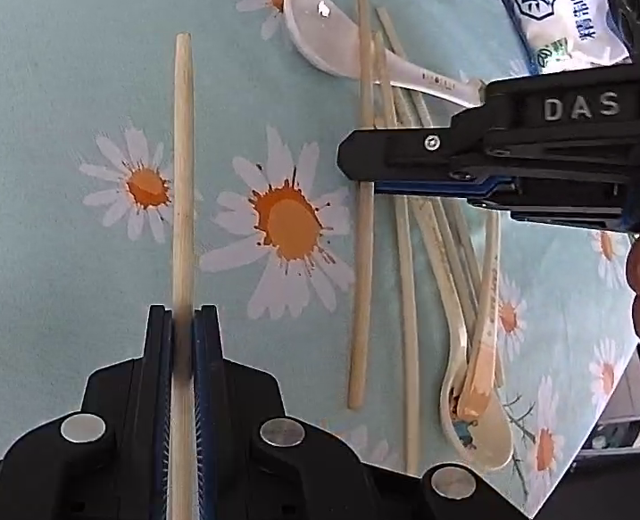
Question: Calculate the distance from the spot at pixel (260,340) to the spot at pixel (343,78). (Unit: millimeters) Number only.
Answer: 122

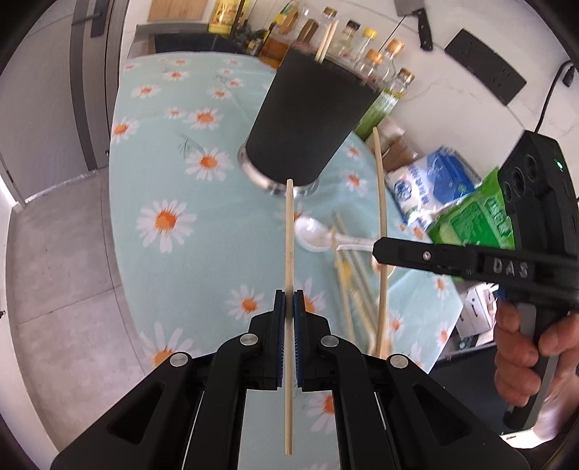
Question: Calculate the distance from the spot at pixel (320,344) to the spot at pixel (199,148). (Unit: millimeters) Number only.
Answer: 278

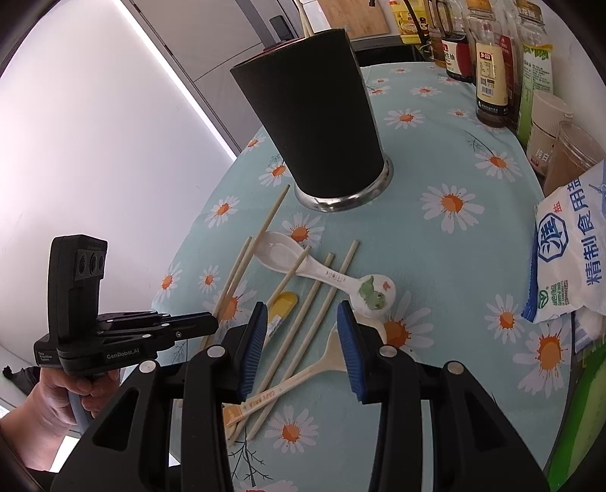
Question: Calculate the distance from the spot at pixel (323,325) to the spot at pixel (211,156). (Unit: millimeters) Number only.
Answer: 1716

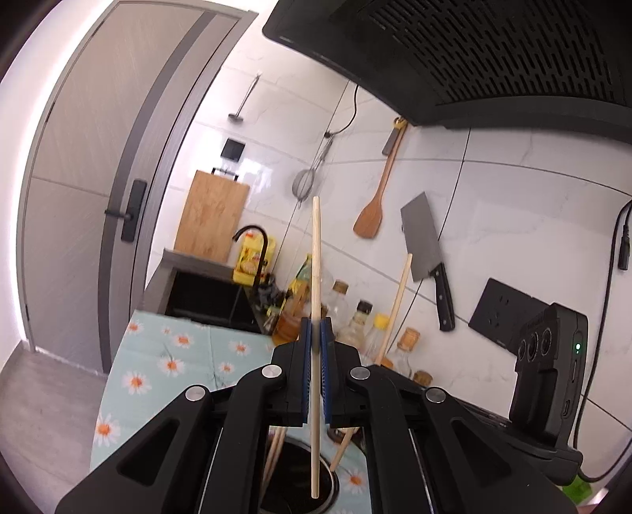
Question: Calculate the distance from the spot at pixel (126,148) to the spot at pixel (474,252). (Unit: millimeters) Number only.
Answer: 1263

